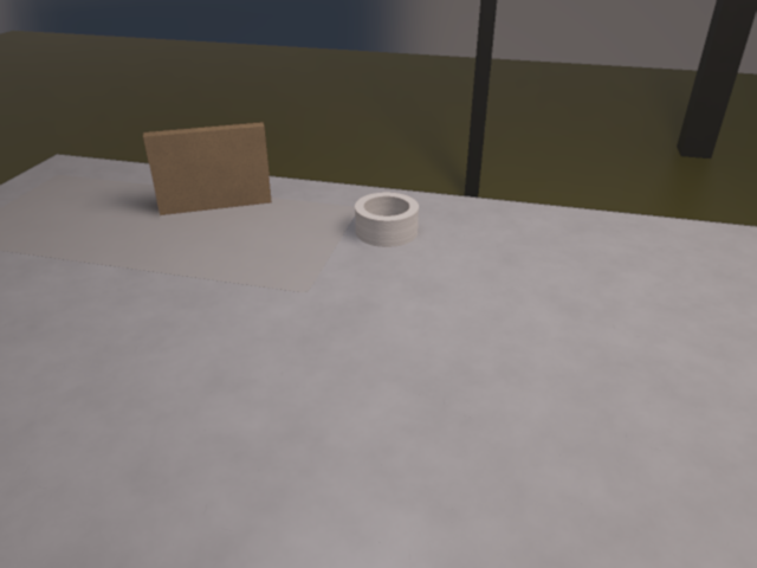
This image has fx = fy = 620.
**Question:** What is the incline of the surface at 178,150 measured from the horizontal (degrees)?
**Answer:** 90 deg

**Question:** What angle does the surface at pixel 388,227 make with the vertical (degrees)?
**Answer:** 0 deg

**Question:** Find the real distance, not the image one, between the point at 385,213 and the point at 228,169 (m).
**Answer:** 0.28 m

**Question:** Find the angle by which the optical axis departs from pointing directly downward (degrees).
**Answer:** 57 deg

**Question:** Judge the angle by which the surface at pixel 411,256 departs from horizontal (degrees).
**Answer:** 0 deg

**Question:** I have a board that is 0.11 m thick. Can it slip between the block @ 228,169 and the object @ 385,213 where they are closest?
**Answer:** yes

